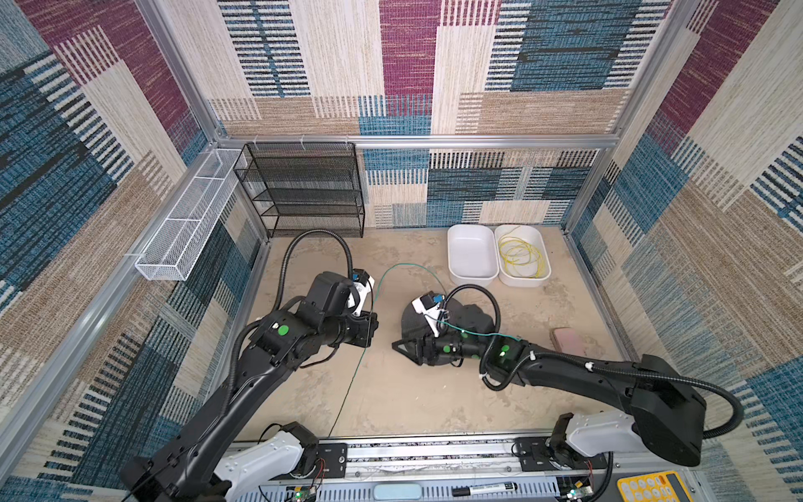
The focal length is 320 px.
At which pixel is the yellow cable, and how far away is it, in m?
(521, 259), 1.138 m
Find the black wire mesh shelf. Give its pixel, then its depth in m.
(296, 190), 1.127 m
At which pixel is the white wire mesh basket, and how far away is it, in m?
(165, 257), 0.703 m
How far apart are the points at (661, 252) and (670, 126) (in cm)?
31.5
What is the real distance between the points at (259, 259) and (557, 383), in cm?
107.3
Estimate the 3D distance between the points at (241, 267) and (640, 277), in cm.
126.0
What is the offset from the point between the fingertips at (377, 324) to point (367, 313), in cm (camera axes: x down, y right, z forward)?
-4.1, -1.1, -9.3
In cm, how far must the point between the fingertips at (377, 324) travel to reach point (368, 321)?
10.9
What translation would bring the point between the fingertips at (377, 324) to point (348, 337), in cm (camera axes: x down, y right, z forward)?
0.1, -4.3, -11.9
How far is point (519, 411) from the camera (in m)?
0.81
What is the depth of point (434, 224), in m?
1.27
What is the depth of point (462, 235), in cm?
114.6
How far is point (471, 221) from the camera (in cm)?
128.2
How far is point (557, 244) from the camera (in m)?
1.21
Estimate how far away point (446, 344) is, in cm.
66.6
